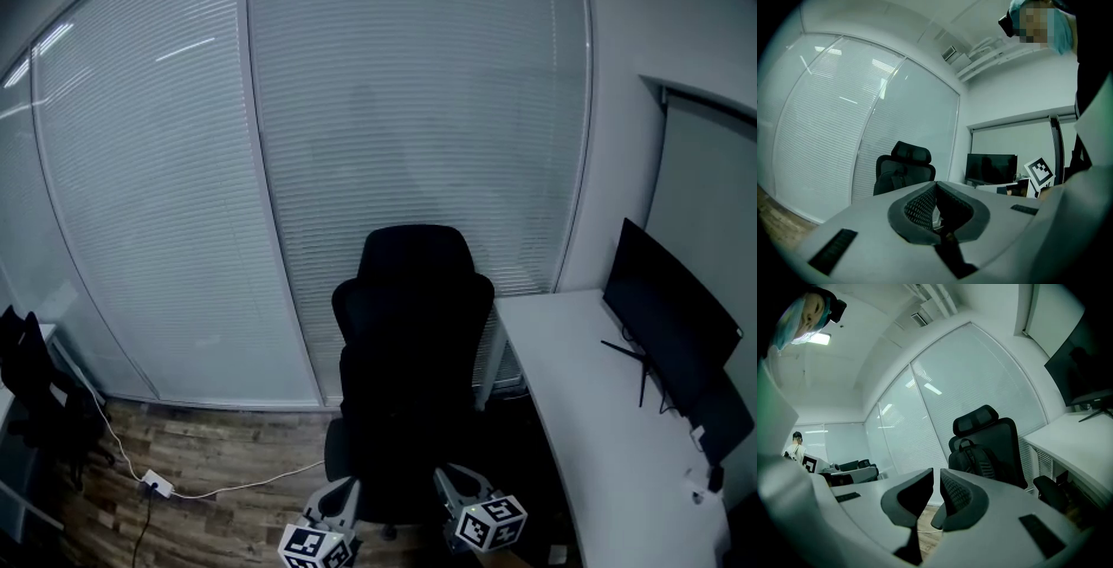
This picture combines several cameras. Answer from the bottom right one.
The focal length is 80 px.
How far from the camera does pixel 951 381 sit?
2.959ft

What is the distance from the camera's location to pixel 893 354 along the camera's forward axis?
142.1 cm

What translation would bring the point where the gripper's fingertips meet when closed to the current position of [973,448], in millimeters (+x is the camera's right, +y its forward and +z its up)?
(253, 407, -92)

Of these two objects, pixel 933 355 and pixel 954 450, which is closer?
pixel 954 450

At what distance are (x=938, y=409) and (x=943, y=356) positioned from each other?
29.01 inches

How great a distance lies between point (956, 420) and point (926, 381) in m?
0.73

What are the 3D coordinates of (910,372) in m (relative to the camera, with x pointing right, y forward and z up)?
(-0.427, 1.216, 0.897)

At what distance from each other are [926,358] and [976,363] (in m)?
0.74

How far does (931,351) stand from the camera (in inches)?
39.75

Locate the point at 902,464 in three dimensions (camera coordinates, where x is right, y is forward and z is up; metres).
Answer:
(-0.607, 1.382, -0.679)

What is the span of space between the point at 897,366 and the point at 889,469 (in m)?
2.19

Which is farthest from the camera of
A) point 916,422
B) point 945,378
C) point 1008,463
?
point 916,422

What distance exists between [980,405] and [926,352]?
1.15m

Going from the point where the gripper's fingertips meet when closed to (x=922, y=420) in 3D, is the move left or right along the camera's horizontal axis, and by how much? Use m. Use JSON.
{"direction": "left", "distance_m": 0.168}

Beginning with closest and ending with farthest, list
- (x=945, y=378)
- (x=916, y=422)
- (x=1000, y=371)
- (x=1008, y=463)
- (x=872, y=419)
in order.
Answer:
(x=1008, y=463), (x=1000, y=371), (x=945, y=378), (x=916, y=422), (x=872, y=419)

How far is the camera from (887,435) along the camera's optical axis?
157.3 cm

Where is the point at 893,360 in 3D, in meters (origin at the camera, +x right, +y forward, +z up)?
(-0.926, 1.431, 1.448)

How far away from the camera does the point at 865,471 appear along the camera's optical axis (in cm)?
12.7

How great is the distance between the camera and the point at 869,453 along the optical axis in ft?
7.07

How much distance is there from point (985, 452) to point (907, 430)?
3.587 ft

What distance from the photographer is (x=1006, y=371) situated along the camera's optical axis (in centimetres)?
61.2

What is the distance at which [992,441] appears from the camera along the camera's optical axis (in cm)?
54.8

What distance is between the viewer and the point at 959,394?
870 mm

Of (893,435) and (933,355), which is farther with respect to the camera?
(893,435)

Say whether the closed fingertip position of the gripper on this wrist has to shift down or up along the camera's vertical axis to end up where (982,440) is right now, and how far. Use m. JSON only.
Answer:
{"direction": "down", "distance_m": 0.051}

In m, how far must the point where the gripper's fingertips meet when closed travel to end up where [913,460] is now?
1.27

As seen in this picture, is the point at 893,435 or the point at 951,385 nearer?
the point at 951,385
